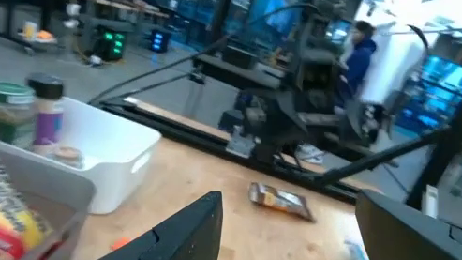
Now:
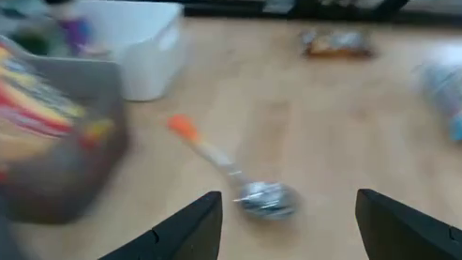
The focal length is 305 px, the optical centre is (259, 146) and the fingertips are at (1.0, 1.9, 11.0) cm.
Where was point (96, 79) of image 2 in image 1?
[64, 189]
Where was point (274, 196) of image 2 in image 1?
out of view
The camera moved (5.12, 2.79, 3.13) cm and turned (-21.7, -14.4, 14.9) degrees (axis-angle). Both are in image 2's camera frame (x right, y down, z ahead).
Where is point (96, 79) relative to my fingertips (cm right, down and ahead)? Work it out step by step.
Same point in image 1: (64, 189)
Lens distortion: small
Without the rotation = (64, 189) rotated by (21.7, 14.4, -14.9) degrees = (160, 109)
Disparity in x = 160 - 96 = 64 px
Pixels from centre = 160 - 259 = -99 px
Depth = (focal length * move right - pixels from centre * move ahead) / disparity = (305 * 5.12 - (-99) * 3.13) / 64 = (1561.6 - (-309.87)) / 64 = 1871.47 / 64 = 29.2 cm
Right of the camera = (x - centre x) * depth / focal length = (96 - 259) * 29.2 / 305 = -15.6 cm
Down from the camera = (y - centre y) * depth / focal length = (79 - 146) * 29.2 / 305 = -6.4 cm
From the fingertips = (right, down, depth) - fingertips = (-15.6, -6.4, 29.2) - (1.0, 1.9, 11.0) = (-16.6, -8.3, 18.2) cm
If I closed now, would that point be between the fingertips? no
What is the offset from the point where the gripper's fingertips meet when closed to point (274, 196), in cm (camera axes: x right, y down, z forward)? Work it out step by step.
Same point in image 1: out of view, so can't triangulate
Depth by eye ≈ 25.1 cm
Right of the camera = (x - centre x) * depth / focal length = (274 - 259) * 25.1 / 305 = 1.2 cm
Down from the camera = (y - centre y) * depth / focal length = (196 - 146) * 25.1 / 305 = 4.1 cm
From the fingertips = (right, down, depth) - fingertips = (1.2, 4.1, 25.1) - (1.0, 1.9, 11.0) = (0.2, 2.2, 14.1) cm
If I closed now, would that point be between the fingertips? no
